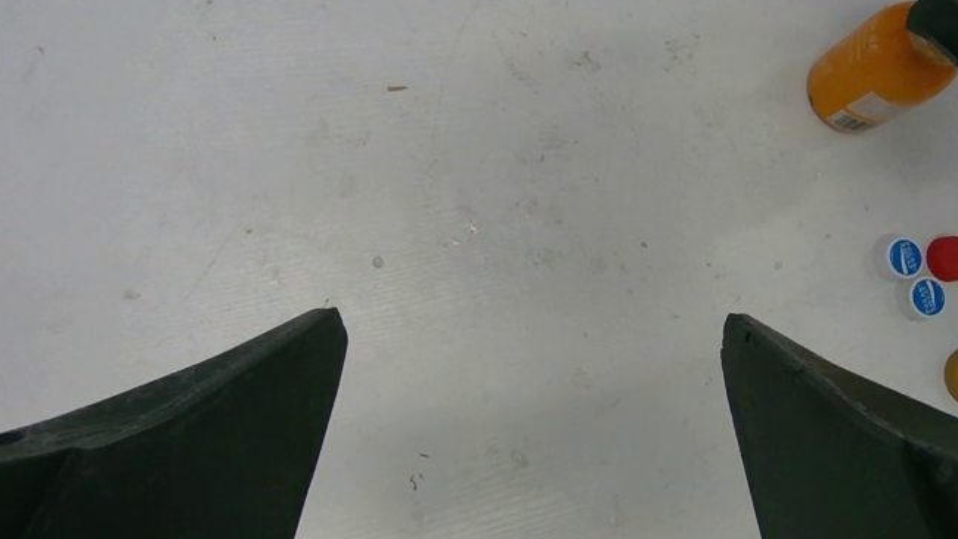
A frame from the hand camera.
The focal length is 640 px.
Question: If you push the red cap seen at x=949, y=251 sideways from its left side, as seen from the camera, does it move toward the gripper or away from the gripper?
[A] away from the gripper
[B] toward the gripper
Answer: [A] away from the gripper

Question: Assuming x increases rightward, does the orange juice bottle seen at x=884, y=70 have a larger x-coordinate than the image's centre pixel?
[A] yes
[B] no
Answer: [A] yes

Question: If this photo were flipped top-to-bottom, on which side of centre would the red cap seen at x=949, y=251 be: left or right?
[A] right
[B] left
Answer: [A] right

